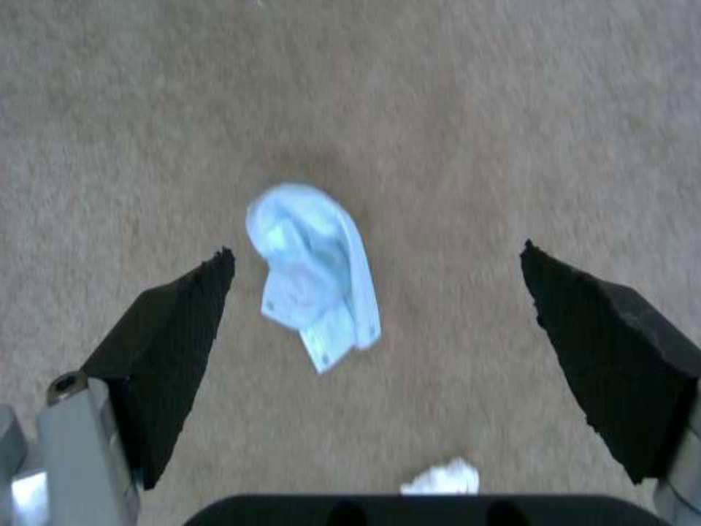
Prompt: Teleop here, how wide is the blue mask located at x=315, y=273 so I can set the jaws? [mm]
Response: The physical width of the blue mask located at x=315, y=273 comes out to 86 mm.

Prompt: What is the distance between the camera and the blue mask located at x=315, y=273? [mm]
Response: Along the camera's viewing axis, the blue mask located at x=315, y=273 is 274 mm out.

